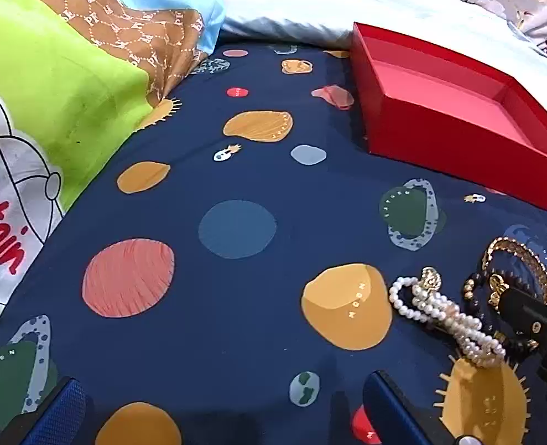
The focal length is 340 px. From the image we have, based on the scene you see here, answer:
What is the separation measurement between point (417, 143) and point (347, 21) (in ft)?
0.920

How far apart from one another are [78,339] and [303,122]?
0.718 feet

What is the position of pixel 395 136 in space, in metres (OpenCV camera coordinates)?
(0.087, -0.062, 0.226)

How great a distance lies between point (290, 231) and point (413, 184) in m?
0.103

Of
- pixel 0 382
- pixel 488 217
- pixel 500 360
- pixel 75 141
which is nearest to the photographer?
pixel 0 382

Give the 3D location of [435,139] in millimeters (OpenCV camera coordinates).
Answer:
(116, -62, 220)

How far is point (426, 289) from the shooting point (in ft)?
0.491

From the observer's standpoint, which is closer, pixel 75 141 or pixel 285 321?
pixel 285 321

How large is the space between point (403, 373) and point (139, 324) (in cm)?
12.1

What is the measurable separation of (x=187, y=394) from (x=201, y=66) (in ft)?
1.124

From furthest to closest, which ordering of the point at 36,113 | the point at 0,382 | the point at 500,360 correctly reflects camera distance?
1. the point at 36,113
2. the point at 500,360
3. the point at 0,382

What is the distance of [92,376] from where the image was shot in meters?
0.117

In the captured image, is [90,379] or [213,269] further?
[213,269]

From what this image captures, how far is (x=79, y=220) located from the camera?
18.1cm

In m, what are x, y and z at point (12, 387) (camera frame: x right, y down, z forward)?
(-0.116, 0.071, 0.106)

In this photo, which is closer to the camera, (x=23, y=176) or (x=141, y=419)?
(x=141, y=419)

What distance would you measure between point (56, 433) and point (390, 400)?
102 mm

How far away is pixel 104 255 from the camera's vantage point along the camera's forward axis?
0.163 meters

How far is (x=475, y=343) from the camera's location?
0.138m

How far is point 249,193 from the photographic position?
0.200 metres

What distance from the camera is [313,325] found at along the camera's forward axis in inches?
5.71

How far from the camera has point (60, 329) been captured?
13.0cm

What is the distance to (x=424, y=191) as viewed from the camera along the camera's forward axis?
0.219m
